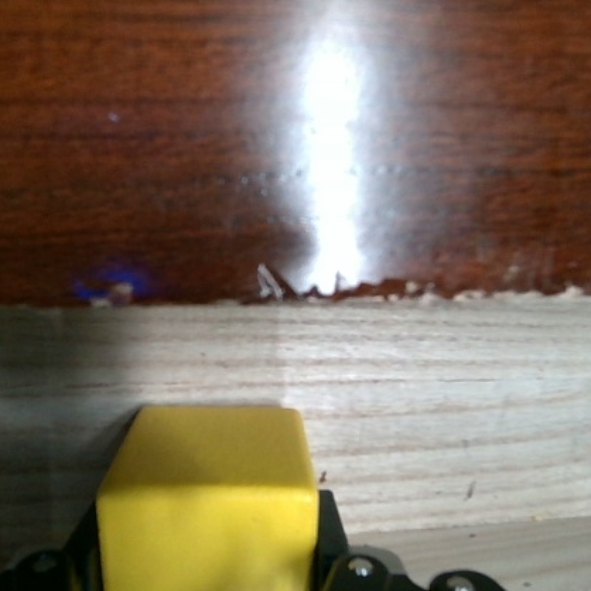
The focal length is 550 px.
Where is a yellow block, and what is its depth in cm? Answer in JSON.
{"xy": [207, 502], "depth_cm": 12.0}
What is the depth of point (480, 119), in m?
0.08
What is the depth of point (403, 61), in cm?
7.9
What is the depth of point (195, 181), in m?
0.08
